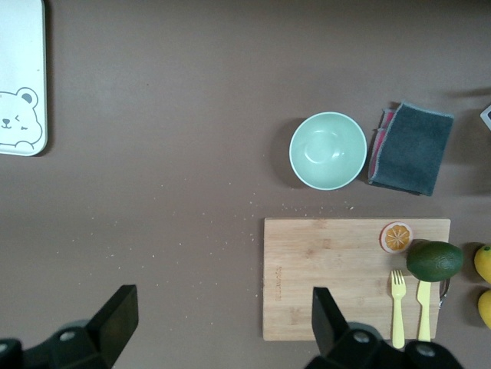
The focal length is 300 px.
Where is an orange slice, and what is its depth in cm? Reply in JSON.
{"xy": [396, 236], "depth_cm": 51.7}
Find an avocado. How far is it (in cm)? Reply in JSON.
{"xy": [433, 260], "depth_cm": 47.1}
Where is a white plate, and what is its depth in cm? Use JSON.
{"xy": [23, 55], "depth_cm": 47.3}
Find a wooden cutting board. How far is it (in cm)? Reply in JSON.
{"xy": [338, 255], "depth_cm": 52.6}
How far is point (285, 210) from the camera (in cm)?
52.4
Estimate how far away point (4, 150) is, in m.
0.498
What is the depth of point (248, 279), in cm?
54.7
